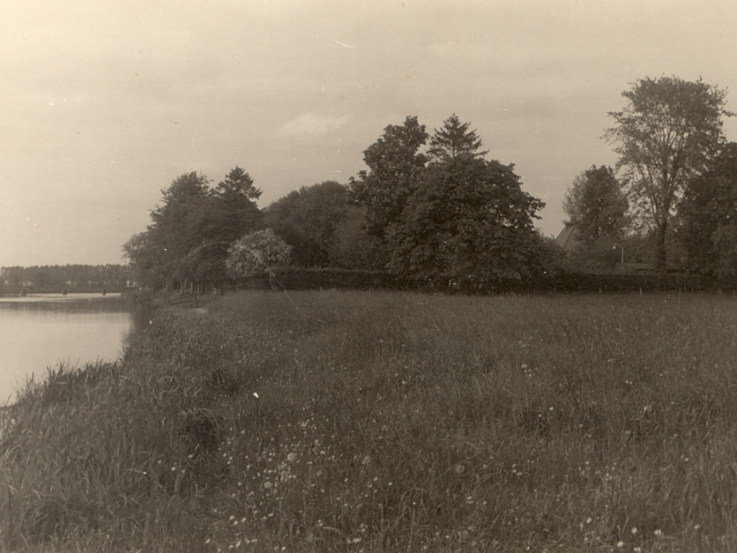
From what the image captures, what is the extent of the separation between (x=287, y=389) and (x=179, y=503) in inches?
124

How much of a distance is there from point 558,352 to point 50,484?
615cm

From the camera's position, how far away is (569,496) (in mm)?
3847

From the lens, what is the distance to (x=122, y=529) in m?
3.96

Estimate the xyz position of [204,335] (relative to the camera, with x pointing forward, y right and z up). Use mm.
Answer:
(13932, -4017, -1451)

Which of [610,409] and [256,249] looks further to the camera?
[256,249]

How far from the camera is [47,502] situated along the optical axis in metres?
4.29

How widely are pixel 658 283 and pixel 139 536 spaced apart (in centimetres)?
3424

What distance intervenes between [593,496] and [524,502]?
18.7 inches

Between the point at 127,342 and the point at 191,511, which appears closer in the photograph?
the point at 191,511

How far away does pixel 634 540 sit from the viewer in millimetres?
3419

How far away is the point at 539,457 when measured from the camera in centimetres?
460

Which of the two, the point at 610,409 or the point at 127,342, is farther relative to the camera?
the point at 127,342

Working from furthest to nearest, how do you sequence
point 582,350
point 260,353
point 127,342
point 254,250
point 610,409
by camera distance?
1. point 254,250
2. point 127,342
3. point 260,353
4. point 582,350
5. point 610,409

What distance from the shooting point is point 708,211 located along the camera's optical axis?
32511 mm

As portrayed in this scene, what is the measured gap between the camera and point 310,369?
883cm

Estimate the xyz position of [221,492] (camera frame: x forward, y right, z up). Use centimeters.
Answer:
(467, -121, -178)

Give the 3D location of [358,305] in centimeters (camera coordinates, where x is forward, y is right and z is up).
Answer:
(1746, -31, -91)

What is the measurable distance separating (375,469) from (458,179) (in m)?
27.8

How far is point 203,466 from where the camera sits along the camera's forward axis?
550 cm

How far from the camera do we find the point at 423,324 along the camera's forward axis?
1197cm

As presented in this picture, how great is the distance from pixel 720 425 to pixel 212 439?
5.24 metres

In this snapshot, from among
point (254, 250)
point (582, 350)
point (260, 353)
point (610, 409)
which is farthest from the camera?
point (254, 250)
